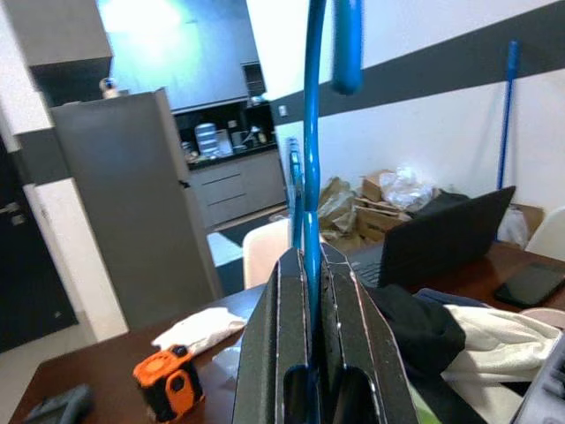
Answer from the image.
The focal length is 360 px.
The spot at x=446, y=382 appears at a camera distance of 16.9 inches.
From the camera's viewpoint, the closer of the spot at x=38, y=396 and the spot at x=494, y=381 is the spot at x=494, y=381.
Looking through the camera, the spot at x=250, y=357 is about 2.8 inches away.
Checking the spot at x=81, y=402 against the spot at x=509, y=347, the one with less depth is the spot at x=509, y=347.
